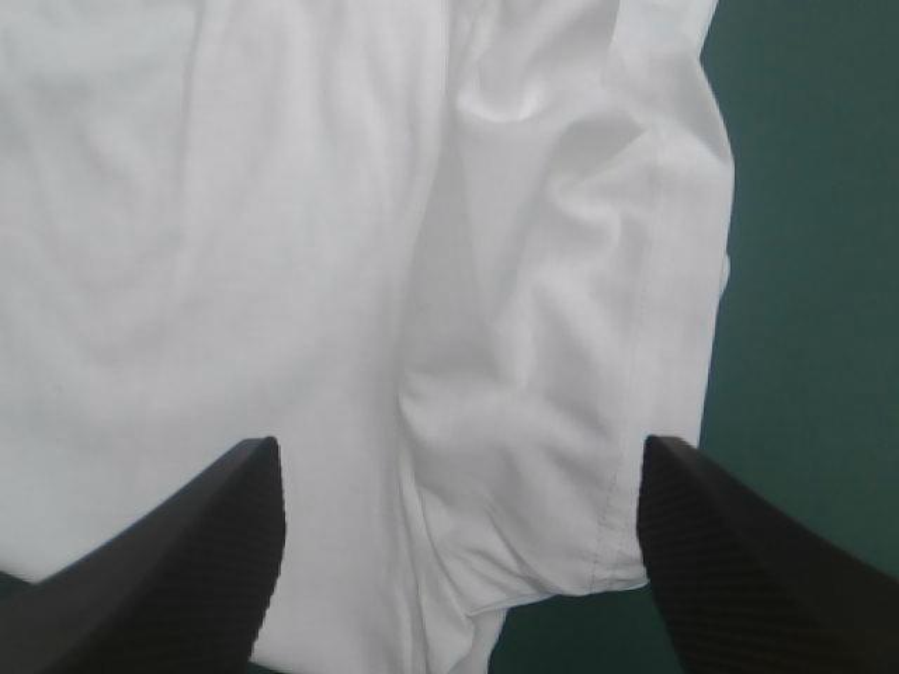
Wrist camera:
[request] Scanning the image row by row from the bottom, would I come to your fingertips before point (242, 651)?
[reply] No
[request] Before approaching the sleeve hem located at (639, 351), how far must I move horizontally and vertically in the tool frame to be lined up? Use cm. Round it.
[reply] Right: 6 centimeters, then down: 2 centimeters
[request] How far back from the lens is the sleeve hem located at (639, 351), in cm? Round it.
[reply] 23 centimeters
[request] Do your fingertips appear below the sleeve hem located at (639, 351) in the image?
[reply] Yes
